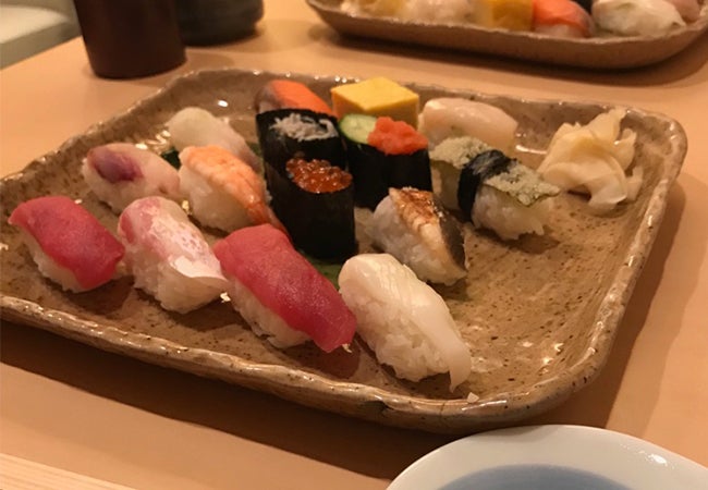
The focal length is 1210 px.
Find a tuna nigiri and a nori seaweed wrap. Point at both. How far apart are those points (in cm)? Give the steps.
Tuna nigiri: pixel (282, 291), depth ≈ 44.7 cm
Nori seaweed wrap: pixel (317, 208), depth ≈ 51.2 cm
Gap across the image ≈ 3.4 cm
Depth gap = 51.2 - 44.7 = 6.5 cm
Total distance = √(gap across the image² + depth gap²) = √(3.4² + 6.5²) = 7.3 cm
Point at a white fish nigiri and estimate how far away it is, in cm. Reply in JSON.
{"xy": [403, 319], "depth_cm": 43.7}
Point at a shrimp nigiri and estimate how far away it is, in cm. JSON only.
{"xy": [223, 190], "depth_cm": 53.0}
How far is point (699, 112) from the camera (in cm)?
61.5
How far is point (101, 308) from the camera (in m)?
0.490
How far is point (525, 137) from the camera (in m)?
0.593
